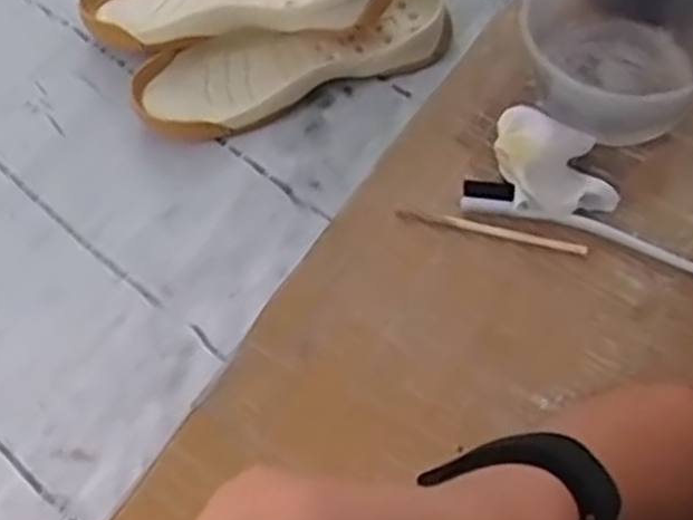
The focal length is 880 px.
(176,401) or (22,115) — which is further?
(22,115)

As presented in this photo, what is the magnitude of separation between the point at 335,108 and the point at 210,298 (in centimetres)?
17.8

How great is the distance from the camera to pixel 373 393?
0.52 metres

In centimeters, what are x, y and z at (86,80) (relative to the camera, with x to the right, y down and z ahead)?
(-20.7, -14.3, 70.9)

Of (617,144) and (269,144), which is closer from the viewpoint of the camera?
(617,144)

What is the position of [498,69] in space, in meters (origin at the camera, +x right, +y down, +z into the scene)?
(0.116, -0.145, 0.657)

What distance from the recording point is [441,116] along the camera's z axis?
1.987ft

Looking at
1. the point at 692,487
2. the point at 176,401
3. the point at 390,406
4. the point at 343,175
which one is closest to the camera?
the point at 692,487

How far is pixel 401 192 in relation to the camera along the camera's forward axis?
57.1 centimetres

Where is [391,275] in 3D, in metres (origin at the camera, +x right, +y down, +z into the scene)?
(0.028, 0.009, 0.549)

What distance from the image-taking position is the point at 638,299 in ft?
1.75

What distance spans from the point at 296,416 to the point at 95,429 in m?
0.14

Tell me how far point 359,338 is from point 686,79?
0.29 m

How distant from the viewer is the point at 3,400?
0.58 m

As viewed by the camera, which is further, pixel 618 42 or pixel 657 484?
pixel 618 42

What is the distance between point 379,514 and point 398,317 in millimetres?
344

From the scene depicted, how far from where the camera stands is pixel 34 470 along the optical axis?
554 mm

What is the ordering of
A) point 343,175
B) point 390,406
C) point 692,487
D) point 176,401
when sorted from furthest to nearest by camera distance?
1. point 343,175
2. point 176,401
3. point 390,406
4. point 692,487

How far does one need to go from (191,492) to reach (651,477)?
26.7cm

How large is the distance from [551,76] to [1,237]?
1.309ft

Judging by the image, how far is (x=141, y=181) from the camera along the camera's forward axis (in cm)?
66.0

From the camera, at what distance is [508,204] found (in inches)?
22.18

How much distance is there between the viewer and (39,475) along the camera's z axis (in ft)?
1.81
